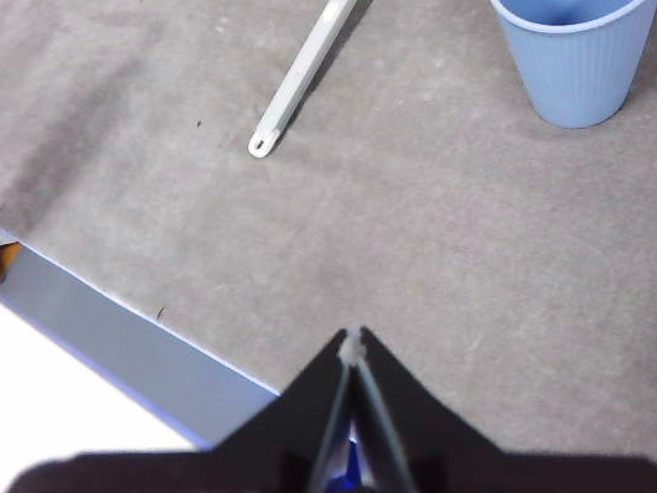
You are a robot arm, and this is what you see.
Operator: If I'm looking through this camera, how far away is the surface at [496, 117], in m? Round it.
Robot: 0.36m
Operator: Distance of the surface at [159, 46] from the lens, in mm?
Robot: 513mm
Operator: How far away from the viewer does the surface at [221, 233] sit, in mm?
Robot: 411mm
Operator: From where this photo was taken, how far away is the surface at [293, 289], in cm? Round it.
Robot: 37cm
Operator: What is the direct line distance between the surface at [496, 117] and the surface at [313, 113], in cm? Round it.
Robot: 14cm
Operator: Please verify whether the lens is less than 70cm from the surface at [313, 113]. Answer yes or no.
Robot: yes
